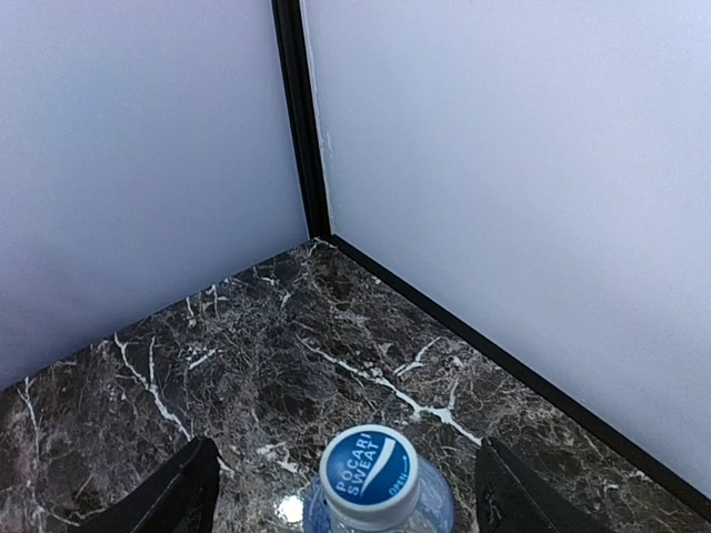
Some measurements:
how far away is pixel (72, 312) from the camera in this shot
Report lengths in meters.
About 0.454 meters from the camera.

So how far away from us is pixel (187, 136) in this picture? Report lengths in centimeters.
Around 46.5 centimeters.

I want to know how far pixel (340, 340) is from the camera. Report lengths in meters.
0.422 meters, roughly.

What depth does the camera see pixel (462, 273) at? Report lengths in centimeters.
I'd estimate 41.9 centimeters.

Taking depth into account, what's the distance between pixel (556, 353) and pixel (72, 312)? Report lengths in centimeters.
My estimate is 62.1 centimeters.

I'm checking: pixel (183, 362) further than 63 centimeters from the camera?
no

